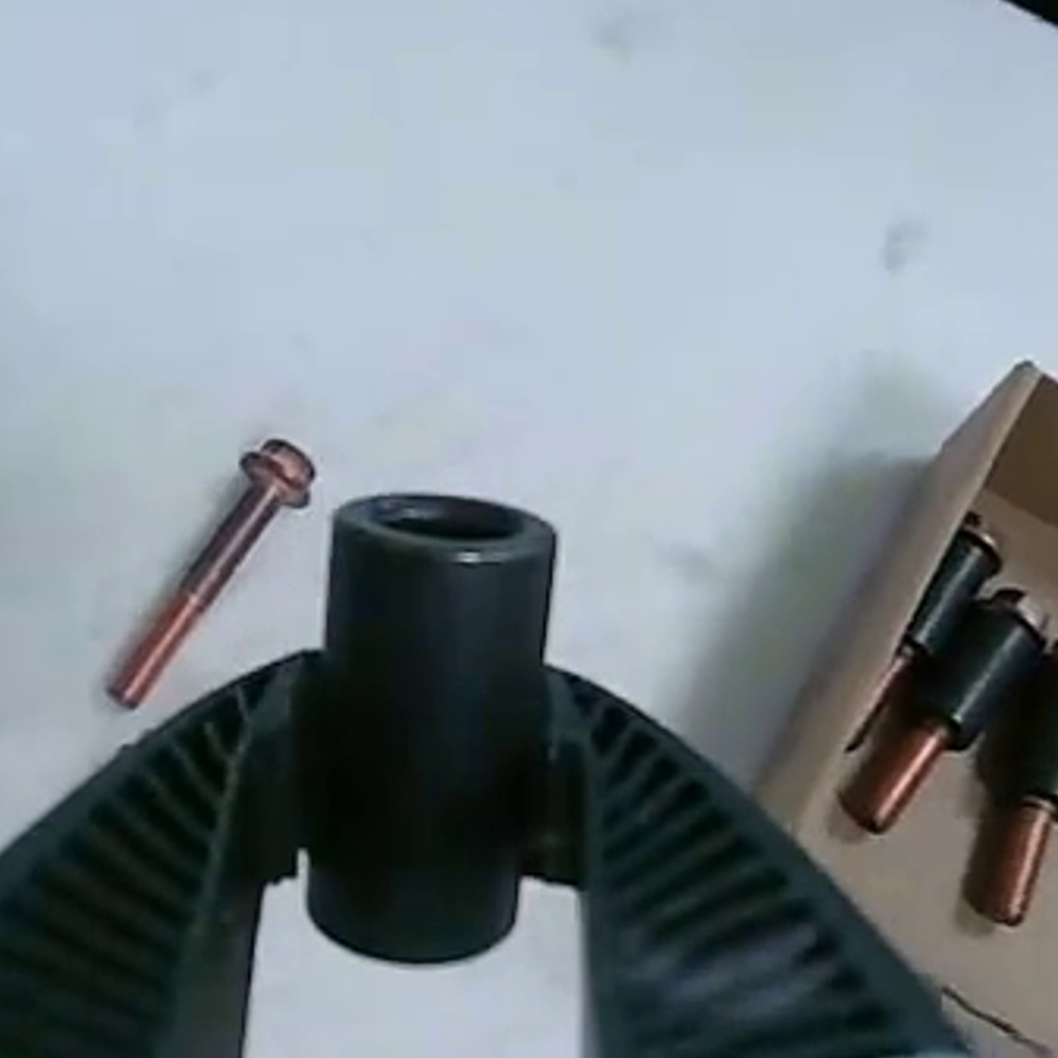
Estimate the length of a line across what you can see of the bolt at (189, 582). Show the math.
Real size: about 7.1 cm
Endpoints: (111, 676), (301, 450)
Size in pixels = sqrt((301 - 111)^2 + (676 - 450)^2) = 295 px
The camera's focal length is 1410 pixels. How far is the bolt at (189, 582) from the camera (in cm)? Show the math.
Depth = focal length * real size / size in pixels = 1410 * 7.1 / 295 = 33.9 cm
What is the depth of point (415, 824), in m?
0.12
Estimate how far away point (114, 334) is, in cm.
37.4
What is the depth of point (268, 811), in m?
0.12
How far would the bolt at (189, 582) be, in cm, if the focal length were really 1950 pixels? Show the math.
Depth = focal length * real size / size in pixels = 1950 * 7.1 / 295 = 46.9 cm
